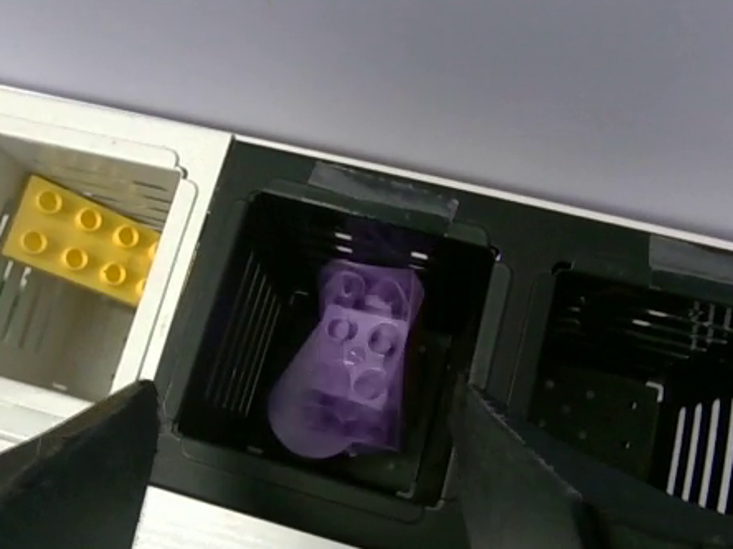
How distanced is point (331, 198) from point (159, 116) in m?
0.203

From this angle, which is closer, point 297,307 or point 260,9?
point 260,9

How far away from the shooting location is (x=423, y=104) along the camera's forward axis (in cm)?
29.3

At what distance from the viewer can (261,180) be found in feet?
0.651

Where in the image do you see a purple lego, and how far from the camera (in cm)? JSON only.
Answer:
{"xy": [354, 358], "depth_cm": 22.1}

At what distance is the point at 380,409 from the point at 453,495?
5.2cm

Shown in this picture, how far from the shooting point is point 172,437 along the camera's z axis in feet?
0.573

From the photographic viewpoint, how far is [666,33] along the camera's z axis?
223 millimetres

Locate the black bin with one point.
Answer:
(453, 322)

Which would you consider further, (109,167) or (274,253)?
(274,253)

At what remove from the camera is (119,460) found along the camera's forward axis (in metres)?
0.122

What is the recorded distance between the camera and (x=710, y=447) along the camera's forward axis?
0.229 meters

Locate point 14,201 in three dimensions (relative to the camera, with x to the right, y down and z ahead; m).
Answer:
(-0.129, -0.027, 0.231)

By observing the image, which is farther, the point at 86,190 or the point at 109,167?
the point at 86,190

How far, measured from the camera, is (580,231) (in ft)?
0.632

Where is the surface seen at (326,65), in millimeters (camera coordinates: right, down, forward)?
(-18, -89, 282)

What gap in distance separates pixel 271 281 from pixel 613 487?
6.72 inches

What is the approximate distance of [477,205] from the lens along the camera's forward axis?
196 mm

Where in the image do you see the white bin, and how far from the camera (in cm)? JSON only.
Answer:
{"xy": [192, 206], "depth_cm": 19.5}

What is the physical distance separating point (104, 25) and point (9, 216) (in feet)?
0.361

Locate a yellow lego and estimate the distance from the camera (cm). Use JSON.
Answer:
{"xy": [83, 238], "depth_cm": 24.1}
